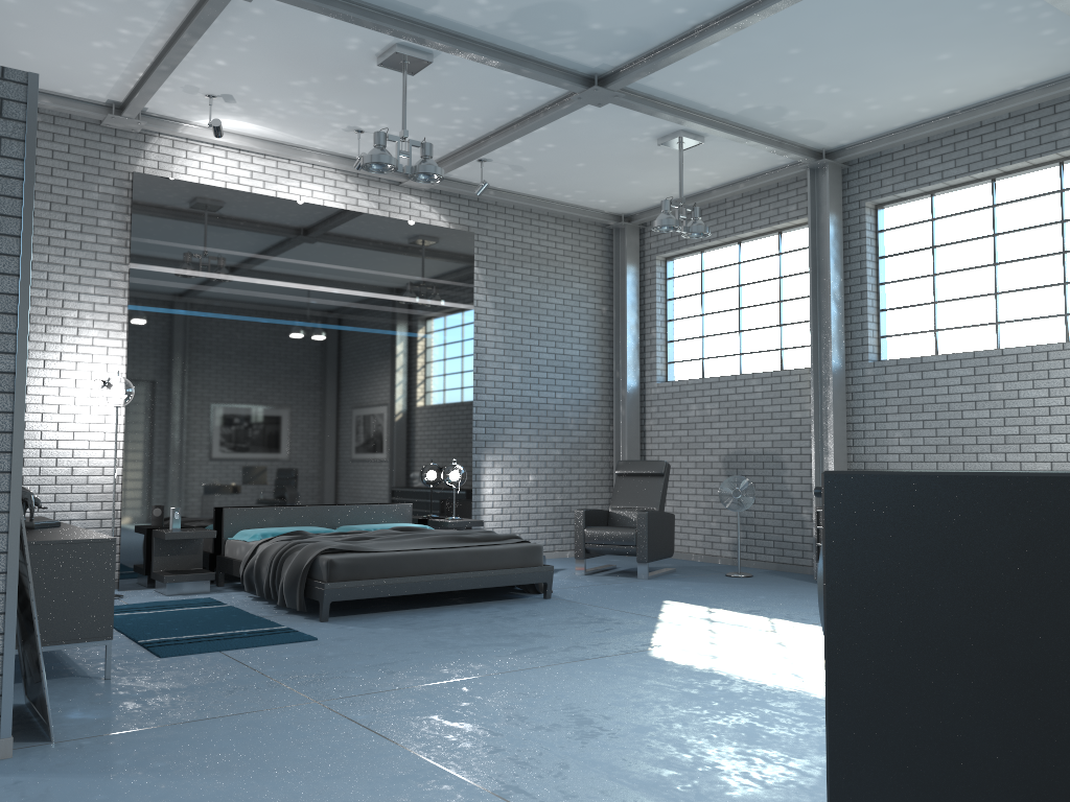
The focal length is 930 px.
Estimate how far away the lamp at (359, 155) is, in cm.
825.8
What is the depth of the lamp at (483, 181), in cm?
901.9
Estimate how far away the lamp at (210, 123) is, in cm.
749.3
